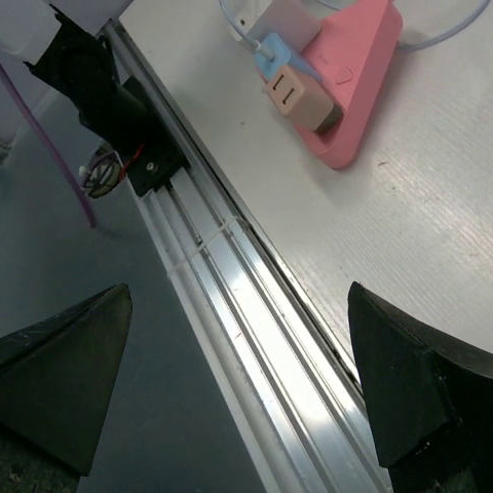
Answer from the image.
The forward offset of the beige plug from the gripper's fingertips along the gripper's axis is 7.0 inches.
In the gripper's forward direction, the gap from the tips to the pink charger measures 9.4 inches.
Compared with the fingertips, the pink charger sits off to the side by 3.2 inches to the right.
